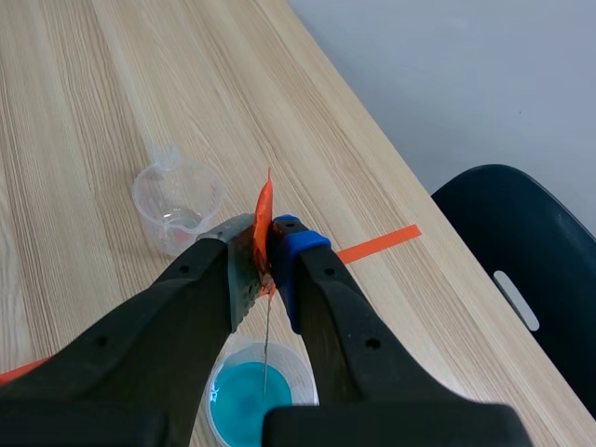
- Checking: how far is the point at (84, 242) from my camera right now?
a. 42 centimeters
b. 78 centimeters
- a.
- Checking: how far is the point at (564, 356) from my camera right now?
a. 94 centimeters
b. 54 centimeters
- b.
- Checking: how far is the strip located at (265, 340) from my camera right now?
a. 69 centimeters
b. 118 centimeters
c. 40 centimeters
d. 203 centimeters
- c.
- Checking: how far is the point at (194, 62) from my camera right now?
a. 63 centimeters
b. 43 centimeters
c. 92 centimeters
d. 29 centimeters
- a.
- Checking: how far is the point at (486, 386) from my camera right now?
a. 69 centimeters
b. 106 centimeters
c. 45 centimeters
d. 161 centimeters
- c.
